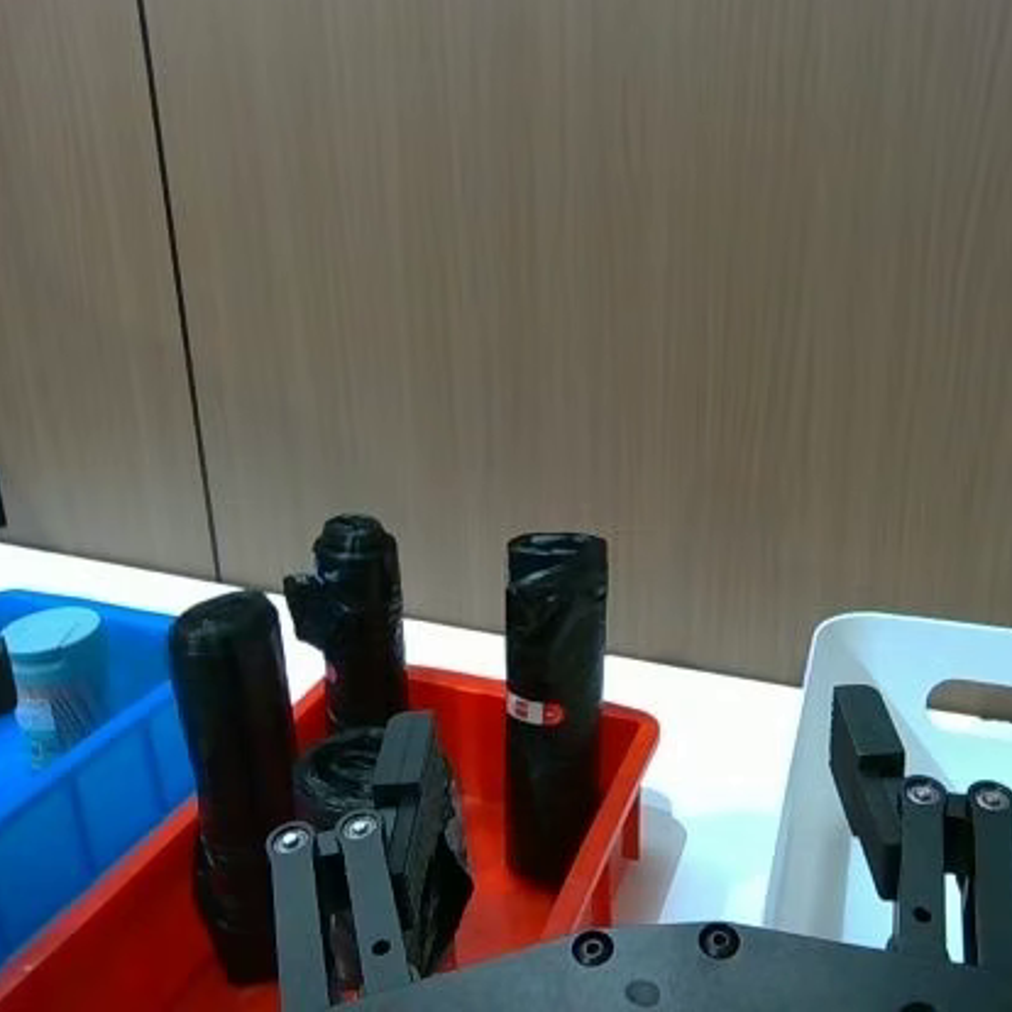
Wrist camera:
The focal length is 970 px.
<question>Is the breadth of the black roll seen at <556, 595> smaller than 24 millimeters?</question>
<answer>nope</answer>
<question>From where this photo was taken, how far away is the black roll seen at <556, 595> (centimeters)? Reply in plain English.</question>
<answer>Seen from the camera, the black roll seen at <556, 595> lies at a depth of 41.4 centimeters.</answer>
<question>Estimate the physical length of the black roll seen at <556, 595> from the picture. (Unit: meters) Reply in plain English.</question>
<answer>At its longest, the black roll seen at <556, 595> measures roughly 0.163 meters.</answer>
